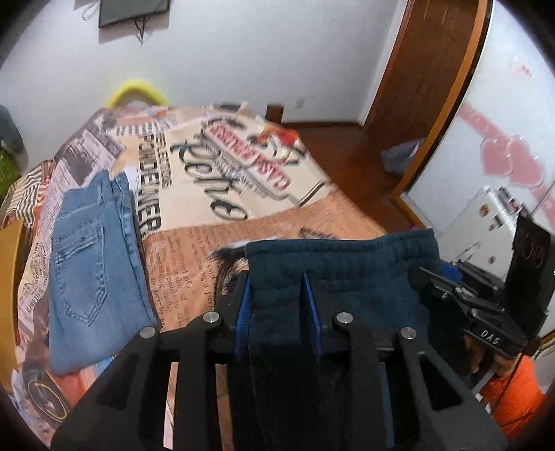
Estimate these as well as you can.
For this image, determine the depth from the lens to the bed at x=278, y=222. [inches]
14.0 inches
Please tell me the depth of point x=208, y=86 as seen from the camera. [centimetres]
110.3 centimetres
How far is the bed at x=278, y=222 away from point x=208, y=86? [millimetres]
1241 millimetres
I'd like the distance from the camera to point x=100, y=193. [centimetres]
25.9 centimetres
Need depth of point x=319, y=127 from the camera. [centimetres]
183.4 centimetres
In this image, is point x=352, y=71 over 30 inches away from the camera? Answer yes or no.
Yes
